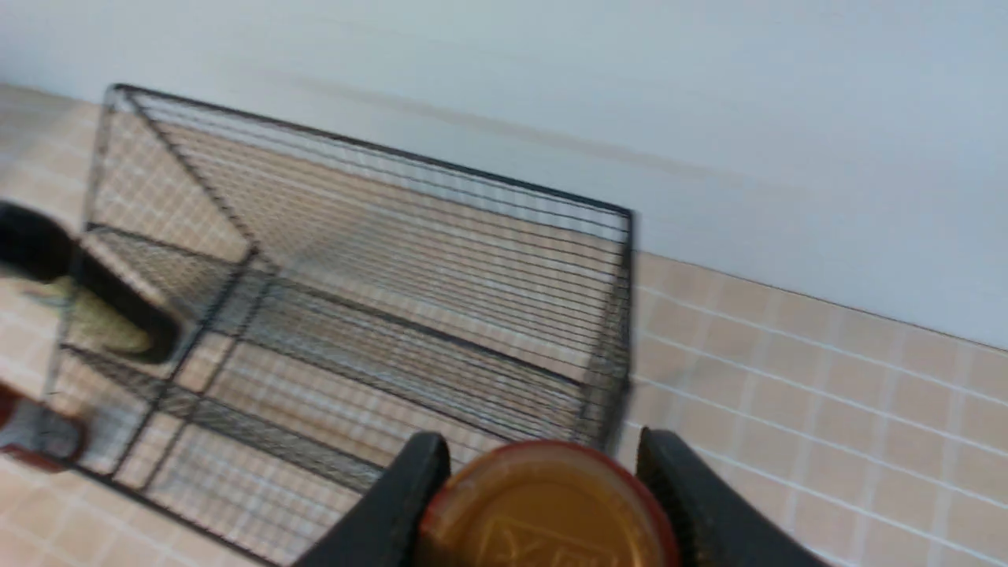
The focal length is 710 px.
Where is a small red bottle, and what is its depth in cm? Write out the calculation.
Pixel: (29, 446)
Edge pixels: (21, 461), (46, 407)
Span in pixels = √((46 − 21)² + (461 − 407)²) = 60 px
Physical span ≈ 4.8 cm
Distance = focal length × physical span ÷ span in pixels = 710 × 4.8 ÷ 60 = 56.8 cm
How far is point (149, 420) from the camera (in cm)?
63.8
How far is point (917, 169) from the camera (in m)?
0.43
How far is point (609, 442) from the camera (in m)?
0.56
